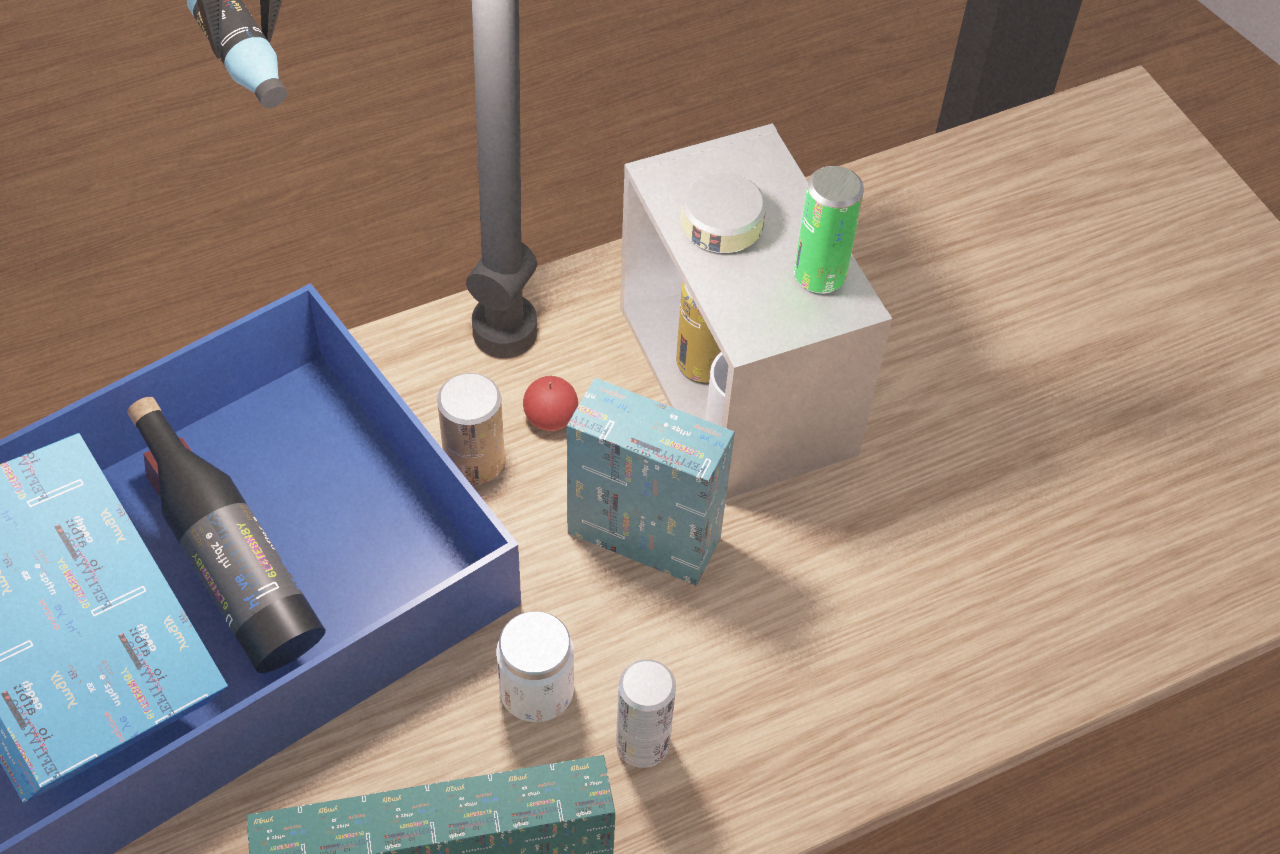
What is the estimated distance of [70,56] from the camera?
3346 millimetres

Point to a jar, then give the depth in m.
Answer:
(535, 666), 1.629 m

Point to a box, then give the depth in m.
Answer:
(647, 480), 1.685 m

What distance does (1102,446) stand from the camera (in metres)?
1.922

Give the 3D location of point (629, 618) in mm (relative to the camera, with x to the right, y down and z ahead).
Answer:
(-11, 197, 1780)

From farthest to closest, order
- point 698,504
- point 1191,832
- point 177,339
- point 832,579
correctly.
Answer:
point 177,339 → point 1191,832 → point 832,579 → point 698,504

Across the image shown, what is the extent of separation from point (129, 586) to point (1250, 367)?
125.6 cm

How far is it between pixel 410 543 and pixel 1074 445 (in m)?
0.737

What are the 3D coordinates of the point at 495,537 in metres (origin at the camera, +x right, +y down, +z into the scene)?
(-0.143, 0.110, 1.717)

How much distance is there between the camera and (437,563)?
71.12 inches

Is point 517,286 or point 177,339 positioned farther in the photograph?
point 177,339

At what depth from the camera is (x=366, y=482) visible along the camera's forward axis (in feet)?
6.105

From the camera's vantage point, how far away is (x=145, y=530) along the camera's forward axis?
5.965ft

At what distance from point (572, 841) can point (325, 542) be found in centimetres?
48.4

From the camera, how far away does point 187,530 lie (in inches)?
66.25

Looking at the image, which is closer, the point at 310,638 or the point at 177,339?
the point at 310,638

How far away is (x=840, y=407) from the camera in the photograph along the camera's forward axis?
180.5 centimetres

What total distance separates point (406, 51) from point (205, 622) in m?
1.872

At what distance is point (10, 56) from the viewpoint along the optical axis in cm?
334.1
